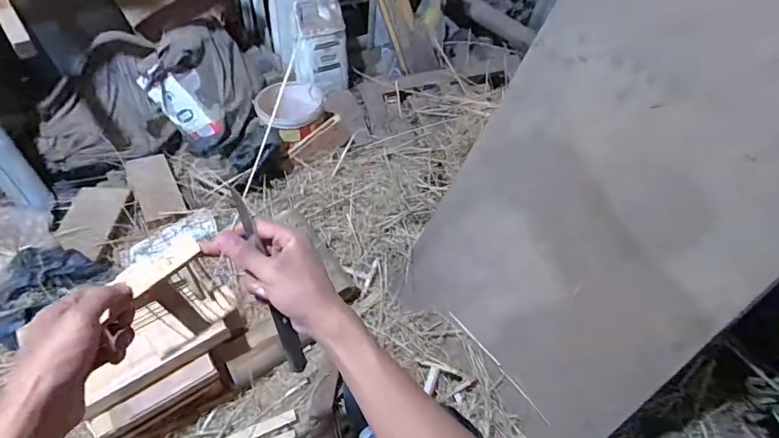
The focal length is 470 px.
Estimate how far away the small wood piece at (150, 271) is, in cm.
41.1
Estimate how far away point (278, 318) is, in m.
0.432
